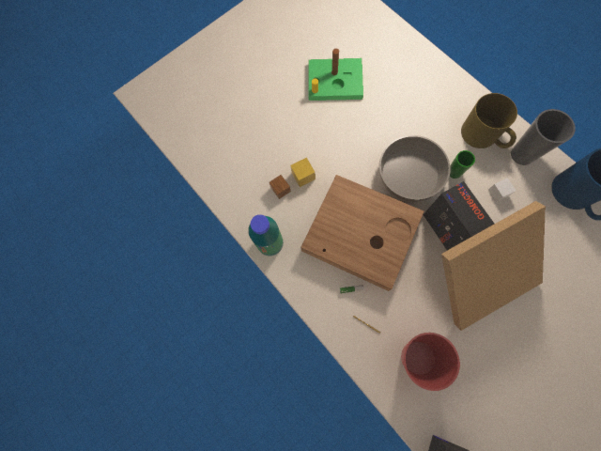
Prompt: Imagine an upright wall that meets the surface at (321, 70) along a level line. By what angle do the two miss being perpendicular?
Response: 0°

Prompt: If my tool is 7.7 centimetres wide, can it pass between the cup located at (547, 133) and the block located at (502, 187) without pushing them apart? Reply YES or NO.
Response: NO

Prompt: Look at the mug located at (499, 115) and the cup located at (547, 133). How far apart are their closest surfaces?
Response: 1.1 centimetres

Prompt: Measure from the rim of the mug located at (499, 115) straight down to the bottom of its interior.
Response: 7.7 centimetres

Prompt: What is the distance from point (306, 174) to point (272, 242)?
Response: 16.8 centimetres

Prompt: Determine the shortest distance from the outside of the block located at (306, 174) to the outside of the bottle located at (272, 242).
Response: 10.4 centimetres

